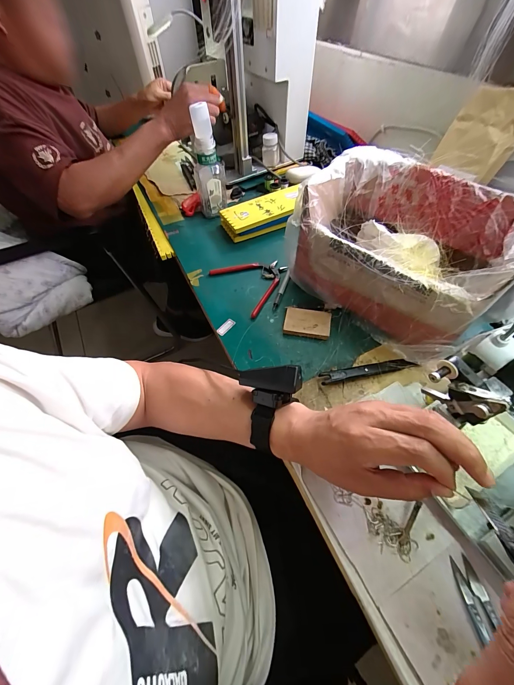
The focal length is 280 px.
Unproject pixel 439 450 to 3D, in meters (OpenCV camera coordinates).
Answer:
(0.139, 0.082, 0.225)

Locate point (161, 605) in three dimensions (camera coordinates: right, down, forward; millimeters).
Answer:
(-91, 246, 274)

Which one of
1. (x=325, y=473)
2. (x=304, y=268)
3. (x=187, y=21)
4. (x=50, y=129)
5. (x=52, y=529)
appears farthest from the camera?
(x=187, y=21)

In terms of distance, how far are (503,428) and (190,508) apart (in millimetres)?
392

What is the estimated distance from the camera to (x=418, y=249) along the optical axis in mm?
428

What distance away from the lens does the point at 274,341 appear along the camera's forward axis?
17.79 inches

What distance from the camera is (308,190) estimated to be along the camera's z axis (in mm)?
385

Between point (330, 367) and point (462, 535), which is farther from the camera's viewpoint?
point (330, 367)

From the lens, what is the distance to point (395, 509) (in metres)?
0.324

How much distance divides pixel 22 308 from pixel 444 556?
878 millimetres

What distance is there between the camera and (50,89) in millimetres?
581

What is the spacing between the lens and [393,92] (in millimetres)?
683

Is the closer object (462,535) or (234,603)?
(462,535)

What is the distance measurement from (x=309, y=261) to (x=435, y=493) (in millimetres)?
331

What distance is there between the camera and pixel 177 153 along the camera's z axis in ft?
2.595

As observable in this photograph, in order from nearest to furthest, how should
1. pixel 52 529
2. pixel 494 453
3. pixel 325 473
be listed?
pixel 52 529, pixel 325 473, pixel 494 453

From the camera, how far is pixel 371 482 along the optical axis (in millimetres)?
258

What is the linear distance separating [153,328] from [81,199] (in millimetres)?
661

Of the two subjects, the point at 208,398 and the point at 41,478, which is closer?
the point at 41,478

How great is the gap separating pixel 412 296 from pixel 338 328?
120 millimetres

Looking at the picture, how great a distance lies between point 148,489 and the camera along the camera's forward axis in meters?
0.332

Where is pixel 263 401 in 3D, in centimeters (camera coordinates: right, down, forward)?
(0.6, 6.6, 32.3)

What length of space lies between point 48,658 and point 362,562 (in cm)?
26.7
